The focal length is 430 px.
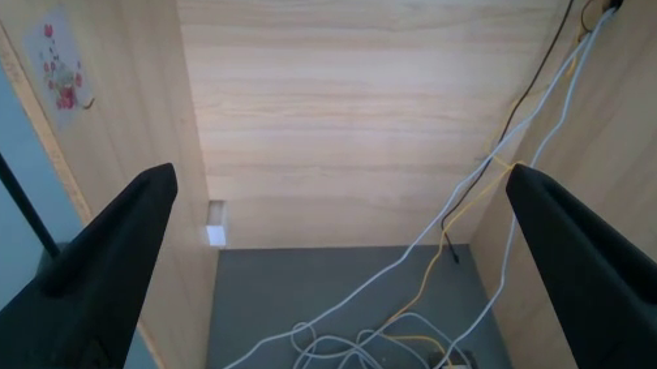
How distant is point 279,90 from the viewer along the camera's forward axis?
2.881ft

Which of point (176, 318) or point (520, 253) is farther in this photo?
point (520, 253)

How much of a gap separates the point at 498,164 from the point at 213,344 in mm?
803

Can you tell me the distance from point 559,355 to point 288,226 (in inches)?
26.48

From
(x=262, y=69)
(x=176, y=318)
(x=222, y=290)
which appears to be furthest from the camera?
(x=222, y=290)

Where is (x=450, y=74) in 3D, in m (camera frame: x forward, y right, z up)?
(0.906, 0.239, 0.213)

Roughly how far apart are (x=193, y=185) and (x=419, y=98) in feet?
1.603

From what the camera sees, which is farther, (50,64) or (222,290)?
(222,290)

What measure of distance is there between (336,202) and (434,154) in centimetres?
26.5

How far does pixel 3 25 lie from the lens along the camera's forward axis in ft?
0.871

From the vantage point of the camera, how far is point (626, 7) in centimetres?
78.0

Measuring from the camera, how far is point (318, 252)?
1237mm

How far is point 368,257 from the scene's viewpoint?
4.071ft

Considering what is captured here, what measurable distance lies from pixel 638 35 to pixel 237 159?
76.0 cm

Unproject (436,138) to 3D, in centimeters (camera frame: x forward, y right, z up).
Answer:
(101.9, 23.9, 9.7)

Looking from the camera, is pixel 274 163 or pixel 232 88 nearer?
pixel 232 88

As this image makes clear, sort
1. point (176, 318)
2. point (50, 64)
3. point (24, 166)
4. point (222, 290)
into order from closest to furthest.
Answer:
point (50, 64) → point (176, 318) → point (222, 290) → point (24, 166)

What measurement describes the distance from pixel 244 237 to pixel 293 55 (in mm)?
542

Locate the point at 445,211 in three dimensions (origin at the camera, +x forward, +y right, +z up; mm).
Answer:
(1191, 304, -78)

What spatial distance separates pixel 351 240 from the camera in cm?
124.3

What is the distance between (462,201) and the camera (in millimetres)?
1173

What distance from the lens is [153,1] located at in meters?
0.593

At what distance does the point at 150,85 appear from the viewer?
0.574 m
